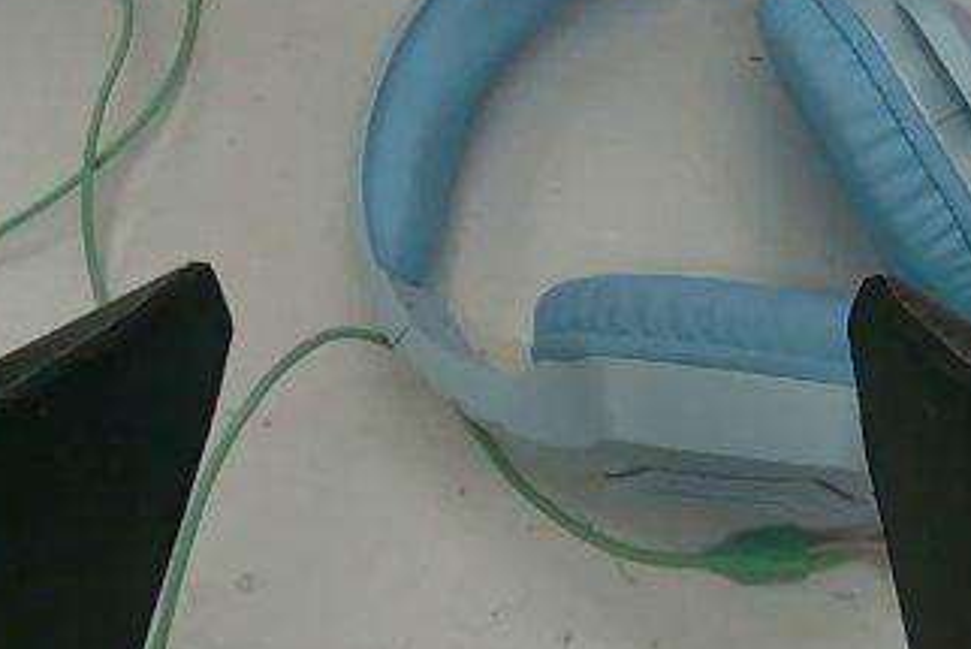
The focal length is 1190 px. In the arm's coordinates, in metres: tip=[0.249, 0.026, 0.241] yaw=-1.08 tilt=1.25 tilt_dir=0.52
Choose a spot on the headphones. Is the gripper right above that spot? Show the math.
Headphones: pixel (689, 387)
Where the gripper would land: (609, 456)
Gap right in the picture ≈ 0.019 m
Gap up in the picture ≈ 0.014 m
Picture right, in the arm's axes = (cos(yaw), sin(yaw)) = (cos(-1.08), sin(-1.08)) = (0.471, -0.882)
Picture up, in the arm's axes = (-sin(yaw), cos(yaw)) = (0.882, 0.471)
Move = gap right × picture right + gap up × picture up = 0.019 × (0.471, -0.882) + 0.014 × (0.882, 0.471) = (0.021, -0.010) m
Target = tip + move = (0.249, 0.026) + (0.021, -0.010) = (0.270, 0.016) m
Distance to move = √(0.021² + (-0.010)²) = 0.023 m
Lined up (within 0.02 m)? 0.023 ≥ 0.02, so no
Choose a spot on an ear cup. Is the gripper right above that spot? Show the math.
Ear cup: pixel (909, 197)
Where the gripper would land: (609, 456)
Gap right in the picture ≈ 0.076 m
Gap up in the picture ≈ 0.063 m
Picture right, in the arm's axes = (cos(yaw), sin(yaw)) = (cos(-1.08), sin(-1.08)) = (0.471, -0.882)
Picture up, in the arm's axes = (-sin(yaw), cos(yaw)) = (0.882, 0.471)
Move = gap right × picture right + gap up × picture up = 0.076 × (0.471, -0.882) + 0.063 × (0.882, 0.471) = (0.091, -0.037) m
Target = tip + move = (0.249, 0.026) + (0.091, -0.037) = (0.340, -0.011) m
Distance to move = √(0.091² + (-0.037)²) = 0.098 m
Lined up (within 0.02 m)? 0.098 ≥ 0.02, so no
